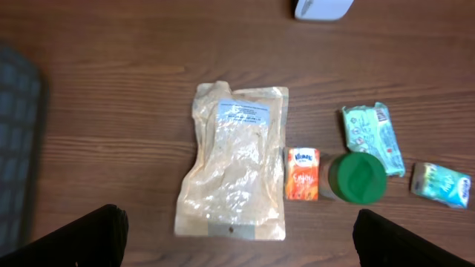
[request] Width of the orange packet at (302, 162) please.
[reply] Maybe 4.7 cm.
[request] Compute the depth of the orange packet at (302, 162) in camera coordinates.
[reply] Its depth is about 34.7 cm.
